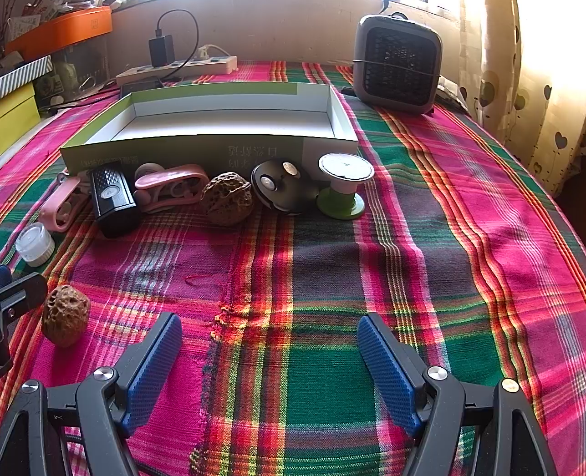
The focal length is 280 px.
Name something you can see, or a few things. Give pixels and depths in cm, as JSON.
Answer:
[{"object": "spool", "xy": [344, 184], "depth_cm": 16.1}, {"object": "plaid tablecloth", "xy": [428, 221], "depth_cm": 17.9}, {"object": "walnut", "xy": [226, 198], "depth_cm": 14.9}, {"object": "shallow box", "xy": [187, 150], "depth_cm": 18.0}]

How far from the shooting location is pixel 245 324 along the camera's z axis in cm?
12.0

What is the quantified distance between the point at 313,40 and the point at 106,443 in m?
0.718

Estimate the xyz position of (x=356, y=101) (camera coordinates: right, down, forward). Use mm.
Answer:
(91, -188, 350)

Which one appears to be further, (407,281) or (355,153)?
(355,153)

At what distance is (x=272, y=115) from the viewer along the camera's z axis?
0.929 ft

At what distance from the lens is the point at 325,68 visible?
1.700 feet

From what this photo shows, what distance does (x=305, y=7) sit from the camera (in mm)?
479

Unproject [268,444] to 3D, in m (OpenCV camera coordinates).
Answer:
(-0.007, 0.077, 0.084)

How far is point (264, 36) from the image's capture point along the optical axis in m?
0.529

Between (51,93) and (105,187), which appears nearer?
(105,187)

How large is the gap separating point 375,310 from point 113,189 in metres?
0.170

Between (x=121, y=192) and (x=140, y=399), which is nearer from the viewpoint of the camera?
(x=140, y=399)

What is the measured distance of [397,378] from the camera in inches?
2.96

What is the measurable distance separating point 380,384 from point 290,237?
0.094 meters

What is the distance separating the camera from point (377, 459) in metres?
0.080

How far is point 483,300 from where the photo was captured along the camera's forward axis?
0.438ft

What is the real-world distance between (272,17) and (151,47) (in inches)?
10.97
